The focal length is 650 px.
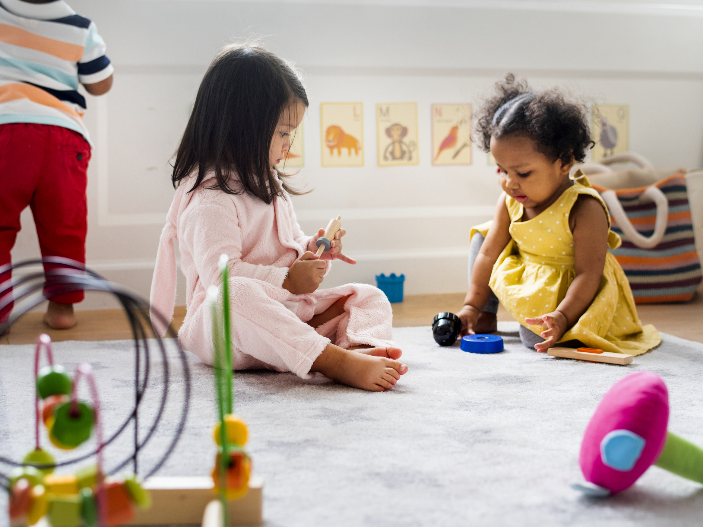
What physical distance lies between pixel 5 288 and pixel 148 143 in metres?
1.29

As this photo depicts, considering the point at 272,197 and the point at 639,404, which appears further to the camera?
the point at 272,197

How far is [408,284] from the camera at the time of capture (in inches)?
74.2

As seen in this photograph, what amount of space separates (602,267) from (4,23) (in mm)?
1279

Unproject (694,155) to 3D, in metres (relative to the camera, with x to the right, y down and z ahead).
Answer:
(1.10, -0.34, 2.08)

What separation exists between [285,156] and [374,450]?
58cm

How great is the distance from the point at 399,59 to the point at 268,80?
91 cm

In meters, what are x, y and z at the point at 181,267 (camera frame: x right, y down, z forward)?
(-0.31, 0.01, 1.15)

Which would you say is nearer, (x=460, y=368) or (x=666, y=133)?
(x=460, y=368)

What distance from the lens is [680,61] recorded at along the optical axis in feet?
6.68

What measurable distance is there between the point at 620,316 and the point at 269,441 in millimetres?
825

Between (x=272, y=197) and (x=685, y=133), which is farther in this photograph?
(x=685, y=133)

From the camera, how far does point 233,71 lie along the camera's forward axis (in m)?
1.04

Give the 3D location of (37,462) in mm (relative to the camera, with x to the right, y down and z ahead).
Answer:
(-234, 149, 479)

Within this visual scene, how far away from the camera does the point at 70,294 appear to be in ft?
4.63

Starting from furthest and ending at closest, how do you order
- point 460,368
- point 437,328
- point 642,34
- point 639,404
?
point 642,34 > point 437,328 > point 460,368 > point 639,404

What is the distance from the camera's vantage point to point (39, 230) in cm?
142

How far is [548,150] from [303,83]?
46cm

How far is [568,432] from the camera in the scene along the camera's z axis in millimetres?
723

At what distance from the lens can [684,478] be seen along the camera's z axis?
0.59 meters

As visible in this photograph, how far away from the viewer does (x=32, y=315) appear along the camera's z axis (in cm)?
157

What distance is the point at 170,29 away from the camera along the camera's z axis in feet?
5.54

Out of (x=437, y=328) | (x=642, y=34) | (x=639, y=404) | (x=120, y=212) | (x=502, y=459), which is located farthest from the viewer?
(x=642, y=34)
